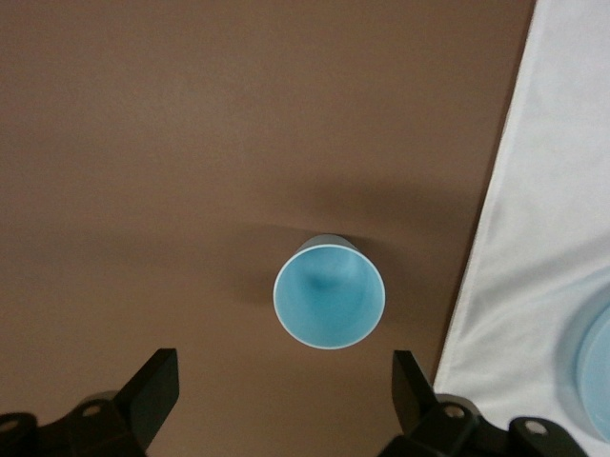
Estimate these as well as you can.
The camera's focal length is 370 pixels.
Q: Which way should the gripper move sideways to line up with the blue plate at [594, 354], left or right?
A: right
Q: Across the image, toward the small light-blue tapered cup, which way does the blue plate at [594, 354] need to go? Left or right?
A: left
